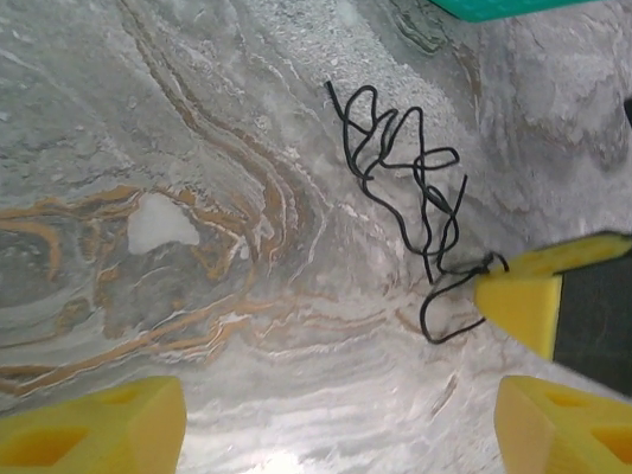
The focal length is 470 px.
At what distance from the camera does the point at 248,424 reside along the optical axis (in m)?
0.150

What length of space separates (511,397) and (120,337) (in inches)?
3.96

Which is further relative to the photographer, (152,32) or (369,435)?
(369,435)

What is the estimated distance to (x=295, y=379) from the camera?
164 millimetres

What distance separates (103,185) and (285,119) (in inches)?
2.75

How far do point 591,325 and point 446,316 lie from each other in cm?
6.3

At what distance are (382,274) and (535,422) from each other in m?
0.121

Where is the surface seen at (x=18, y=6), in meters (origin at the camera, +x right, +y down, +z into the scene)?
(-0.079, -0.061, 0.123)

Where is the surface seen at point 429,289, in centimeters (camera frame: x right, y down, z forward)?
(5.3, 2.4, 21.3)

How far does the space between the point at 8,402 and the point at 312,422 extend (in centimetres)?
9.3

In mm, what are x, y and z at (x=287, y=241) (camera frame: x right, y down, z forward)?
(-10, 1, 168)

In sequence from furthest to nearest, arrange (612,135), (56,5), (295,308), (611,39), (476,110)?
(611,39) > (612,135) > (476,110) > (295,308) > (56,5)

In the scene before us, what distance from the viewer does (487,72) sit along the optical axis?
26.8 centimetres

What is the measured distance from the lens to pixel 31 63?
124mm

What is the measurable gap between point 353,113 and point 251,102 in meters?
0.050

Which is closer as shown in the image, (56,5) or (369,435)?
(56,5)

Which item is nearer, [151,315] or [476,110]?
[151,315]

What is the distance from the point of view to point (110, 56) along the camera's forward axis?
136mm

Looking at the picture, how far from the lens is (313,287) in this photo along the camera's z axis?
0.173 meters

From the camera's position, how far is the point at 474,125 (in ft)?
0.832

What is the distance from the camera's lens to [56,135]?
0.412 ft

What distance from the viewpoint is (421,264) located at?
21.2cm

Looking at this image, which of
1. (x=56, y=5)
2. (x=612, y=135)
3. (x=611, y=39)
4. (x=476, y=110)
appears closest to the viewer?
(x=56, y=5)
